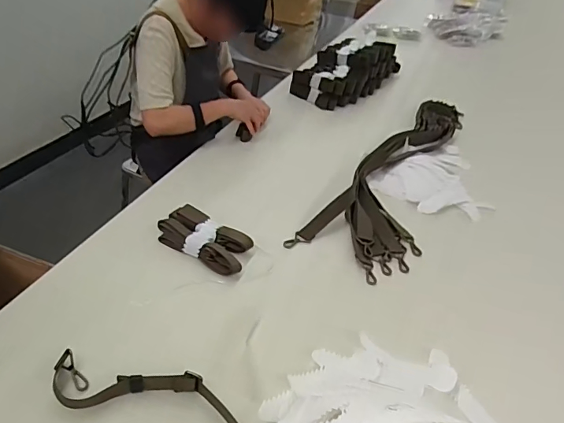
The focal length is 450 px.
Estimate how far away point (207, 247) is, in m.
0.88
